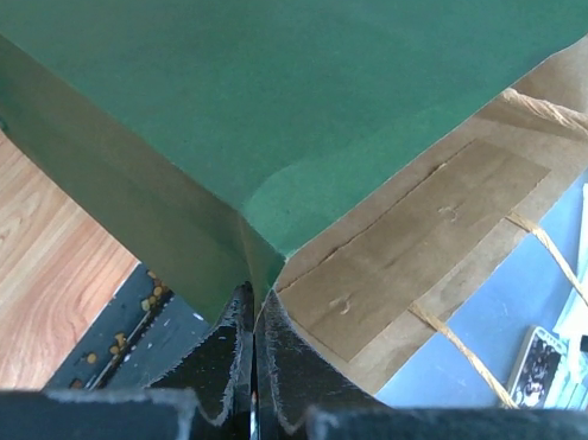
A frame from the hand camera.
Distance, the paper at 283,75 to the surface at 334,242?
a: 0.11 metres b: 0.15 metres
Answer: a
How far back is the surface at 162,305 relative to the paper at 283,75, as seen by the camera?
a: 0.25 metres b: 0.13 metres c: 0.04 metres d: 0.07 metres
Answer: a
Estimate how far the surface at 31,223 lies from the surface at 162,305 in the physical scene.
a: 0.34 metres b: 0.16 metres c: 0.11 metres d: 0.23 metres
Answer: c
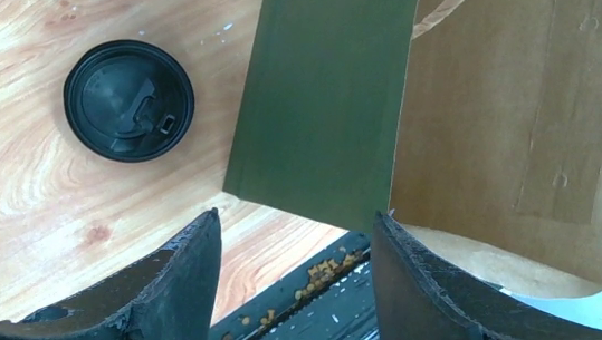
Distance, the surface at 488,38 to the loose black lid at 129,100?
a: 0.38 metres b: 0.26 metres
Answer: b
How far back is the surface at 447,216 relative to the surface at 551,79, as seen by the camera?
a: 0.05 metres b: 0.03 metres
Answer: a
Estimate how far the surface at 585,8 lies from the surface at 276,292 in the physical scene.
a: 0.33 metres b: 0.22 metres
Answer: a
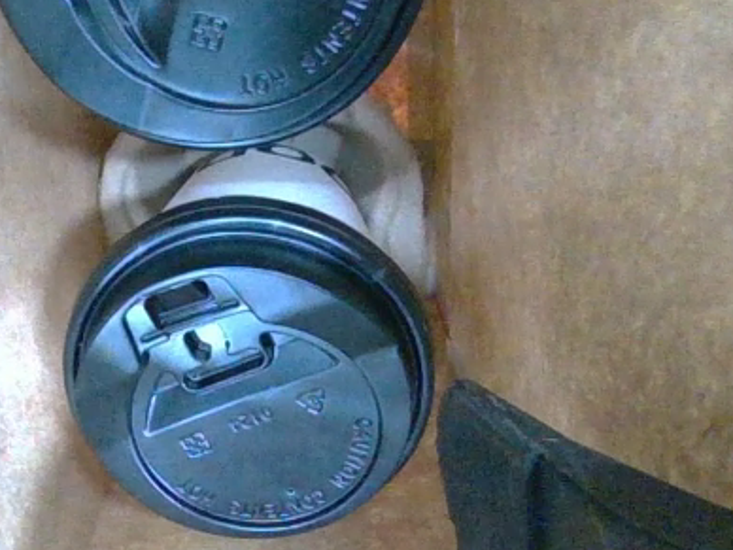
Distance, the surface at 271,299 to the surface at 546,458?
a: 0.15 metres b: 0.07 metres c: 0.10 metres
Answer: b
How far back is the surface at 271,299 relative to the surface at 620,496, as seen by the camera?
a: 0.07 metres b: 0.01 metres c: 0.04 metres d: 0.02 metres
Answer: a
Estimate how far the surface at 255,214 lies from the surface at 367,303 in the physical scene.
a: 0.06 metres b: 0.03 metres
Answer: b
